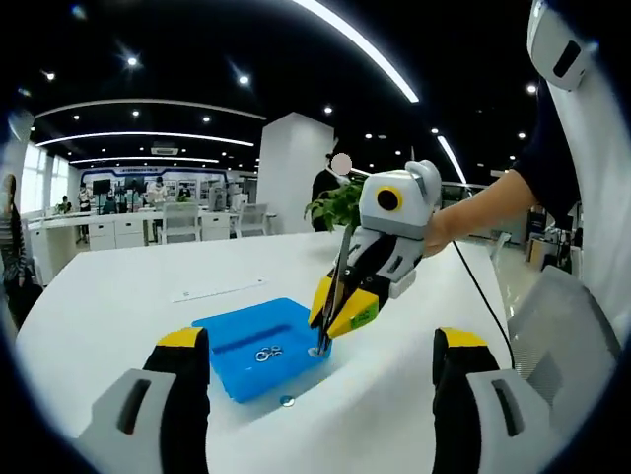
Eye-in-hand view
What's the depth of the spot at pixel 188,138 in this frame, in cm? 406.8 cm or so.
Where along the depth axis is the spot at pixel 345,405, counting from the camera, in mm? The camera is 176 mm from the spot at pixel 345,405.
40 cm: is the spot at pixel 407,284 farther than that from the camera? no
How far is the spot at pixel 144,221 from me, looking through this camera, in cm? Maybe 189.9 cm.
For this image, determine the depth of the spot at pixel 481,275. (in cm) Approximately 65.9 cm.
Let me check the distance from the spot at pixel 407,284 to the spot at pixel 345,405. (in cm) ~15.3 cm
